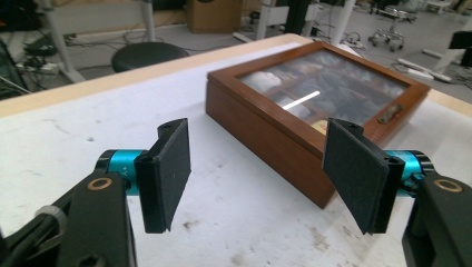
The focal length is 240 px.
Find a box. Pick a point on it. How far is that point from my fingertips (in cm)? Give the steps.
Where the fingertips would meet: at (257, 137), depth ≈ 11.2 cm
Box: at (214, 15), depth ≈ 242.0 cm
Ahead = object depth - fingertip depth = 242.0 - 11.2 = 230.8 cm
Right of the fingertips ≈ -22.9 cm
Down from the fingertips ≈ -119.5 cm
Distance = √(ahead² + right² + down²) = √(230.8² + (-22.9)² + (-119.5)²) = 260.9 cm
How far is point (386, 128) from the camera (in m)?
0.259
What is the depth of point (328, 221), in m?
0.228
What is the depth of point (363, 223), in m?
0.081
